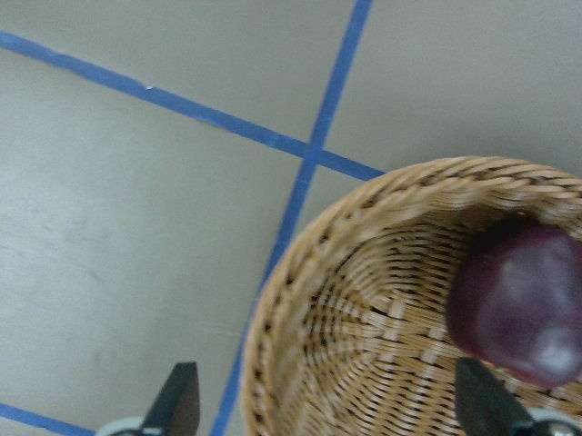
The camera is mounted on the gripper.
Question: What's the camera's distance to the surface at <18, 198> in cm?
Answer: Roughly 26.9 centimetres

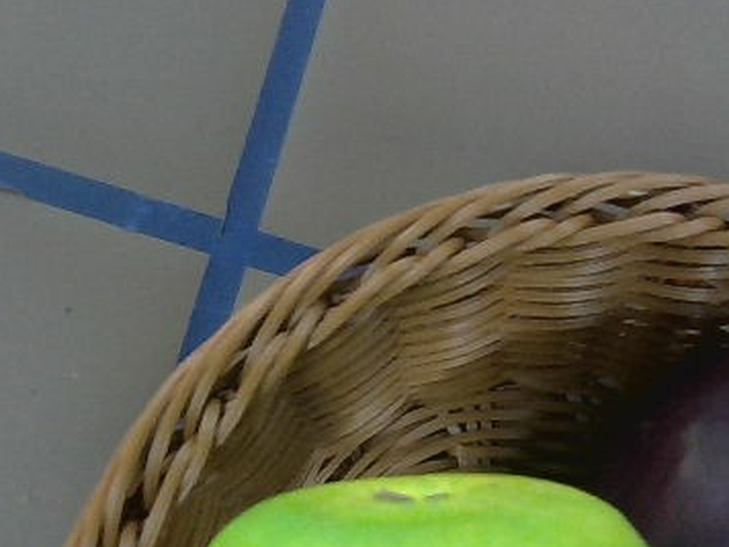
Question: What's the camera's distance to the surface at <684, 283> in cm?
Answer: Roughly 21.5 centimetres

